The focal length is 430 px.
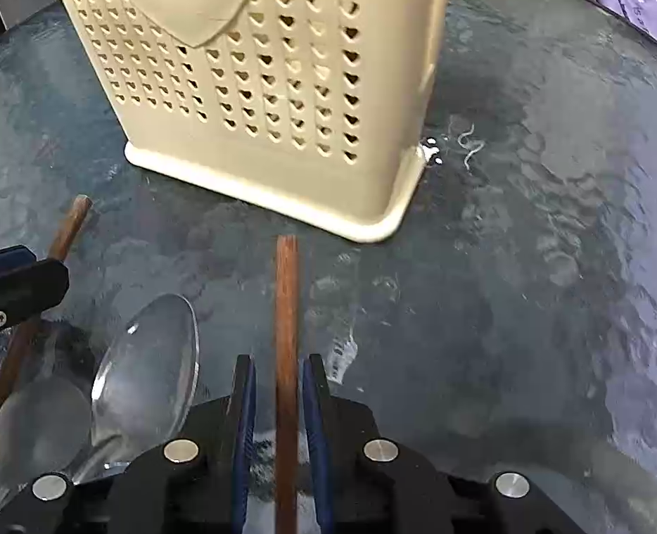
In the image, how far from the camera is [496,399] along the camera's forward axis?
0.422 feet

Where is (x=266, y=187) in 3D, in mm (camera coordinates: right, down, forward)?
(-24, -31, 165)

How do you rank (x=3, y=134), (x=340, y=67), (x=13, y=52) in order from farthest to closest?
(x=13, y=52)
(x=3, y=134)
(x=340, y=67)

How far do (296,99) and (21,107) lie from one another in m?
0.236

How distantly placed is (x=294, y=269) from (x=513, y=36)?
0.848 feet

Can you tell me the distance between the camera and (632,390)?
127 mm

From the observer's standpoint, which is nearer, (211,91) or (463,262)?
(211,91)

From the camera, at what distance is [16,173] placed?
18.9cm

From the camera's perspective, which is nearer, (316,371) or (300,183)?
(316,371)

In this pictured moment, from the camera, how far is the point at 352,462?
8.0 cm

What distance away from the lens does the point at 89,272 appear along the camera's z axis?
0.154 metres

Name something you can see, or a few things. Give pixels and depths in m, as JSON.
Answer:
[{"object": "spoon", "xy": [147, 365], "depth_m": 0.129}]

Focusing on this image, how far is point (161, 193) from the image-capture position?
17.7 cm

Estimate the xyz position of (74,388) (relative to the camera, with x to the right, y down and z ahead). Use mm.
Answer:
(-86, 43, 126)

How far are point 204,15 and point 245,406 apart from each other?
10.5 cm

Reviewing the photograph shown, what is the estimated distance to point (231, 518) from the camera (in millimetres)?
64

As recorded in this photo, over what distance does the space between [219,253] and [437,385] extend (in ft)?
0.300

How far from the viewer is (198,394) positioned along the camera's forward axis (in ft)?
0.423
